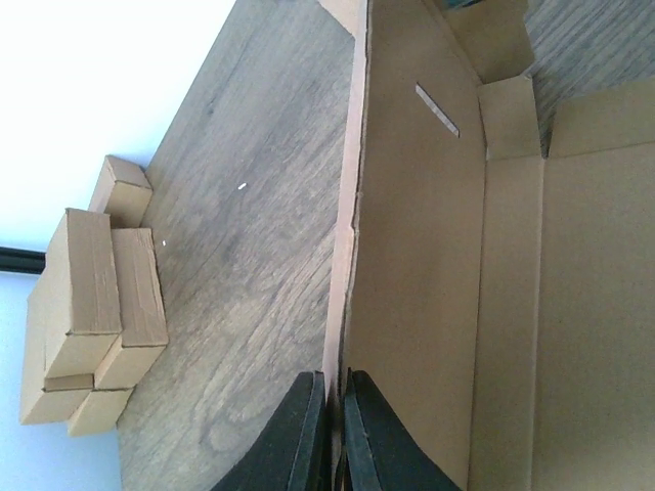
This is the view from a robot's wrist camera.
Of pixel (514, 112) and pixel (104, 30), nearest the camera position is pixel (514, 112).
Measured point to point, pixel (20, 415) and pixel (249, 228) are 15.3 inches apart.
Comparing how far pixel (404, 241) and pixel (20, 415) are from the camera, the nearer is pixel (404, 241).
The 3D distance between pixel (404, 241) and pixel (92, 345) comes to 16.7 inches.
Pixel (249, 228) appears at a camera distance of 15.1 inches.
